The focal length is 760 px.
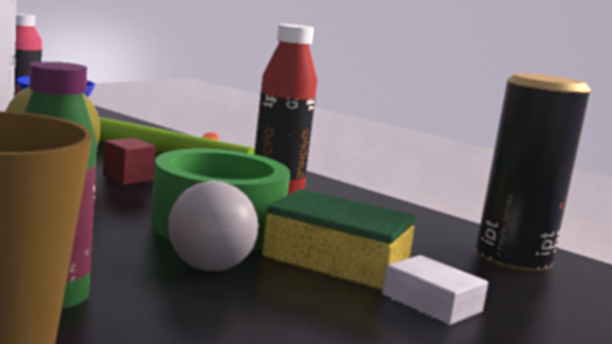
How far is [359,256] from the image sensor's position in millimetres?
492

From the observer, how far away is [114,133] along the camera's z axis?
75.9cm

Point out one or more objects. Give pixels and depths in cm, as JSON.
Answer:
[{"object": "sponge", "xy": [337, 236], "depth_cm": 49.5}, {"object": "bottle", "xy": [287, 104], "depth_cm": 64.7}, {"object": "cube", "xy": [129, 161], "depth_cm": 63.9}, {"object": "ball", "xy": [212, 226], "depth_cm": 45.4}]

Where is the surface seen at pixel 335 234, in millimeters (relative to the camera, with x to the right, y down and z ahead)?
(18, 40, 495)

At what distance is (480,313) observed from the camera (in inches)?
18.84

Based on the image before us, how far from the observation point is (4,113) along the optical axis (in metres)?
0.367

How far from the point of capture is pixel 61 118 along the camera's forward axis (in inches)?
15.01

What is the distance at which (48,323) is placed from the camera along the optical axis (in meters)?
0.342

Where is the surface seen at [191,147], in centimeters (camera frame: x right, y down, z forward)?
(-11.1, -2.4, 73.2)

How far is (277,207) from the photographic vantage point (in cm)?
50.9

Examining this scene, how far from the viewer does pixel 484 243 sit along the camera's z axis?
56.8cm
